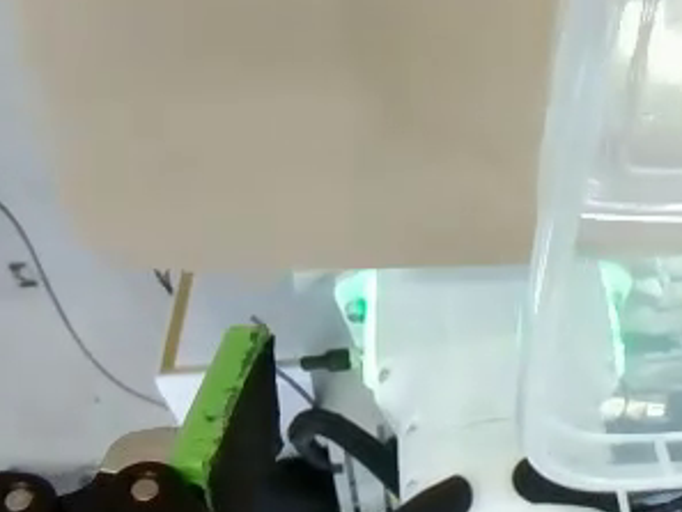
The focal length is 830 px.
1. Given the surface at column 416, row 409 and the surface at column 56, row 460, return the one farther from the camera.
the surface at column 56, row 460
2. The surface at column 97, row 288 is how far from the camera? Roughly is fine.
1737 millimetres
3. How far is the surface at column 416, row 409 from the surface at column 164, row 246? Roughly is fine.
165 millimetres
4. What's the depth of the surface at column 184, row 141 in this frame? Roughly is fine.
288 millimetres
5. What's the camera depth reading for the surface at column 12, row 508? Roughly is fine.
100 millimetres
